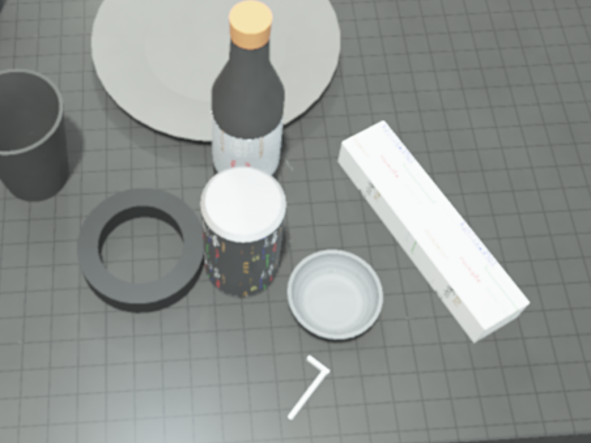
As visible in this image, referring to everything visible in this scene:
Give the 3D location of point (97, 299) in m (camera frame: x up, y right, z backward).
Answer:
(-0.069, -0.175, -0.732)

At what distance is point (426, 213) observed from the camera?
753 mm

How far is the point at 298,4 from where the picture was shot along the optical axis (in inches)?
34.78

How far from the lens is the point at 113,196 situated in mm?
752

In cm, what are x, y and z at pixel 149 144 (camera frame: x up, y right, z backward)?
(7.5, -14.2, -80.7)

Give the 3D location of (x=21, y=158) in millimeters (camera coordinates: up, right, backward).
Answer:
(52, -228, -681)

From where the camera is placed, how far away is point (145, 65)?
843 mm

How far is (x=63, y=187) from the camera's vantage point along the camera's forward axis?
2.557 ft

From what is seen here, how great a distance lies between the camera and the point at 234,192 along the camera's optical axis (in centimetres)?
65.1

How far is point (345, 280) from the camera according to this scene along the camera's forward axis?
2.468 ft

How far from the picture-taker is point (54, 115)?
739mm

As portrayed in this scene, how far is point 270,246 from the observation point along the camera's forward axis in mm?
665
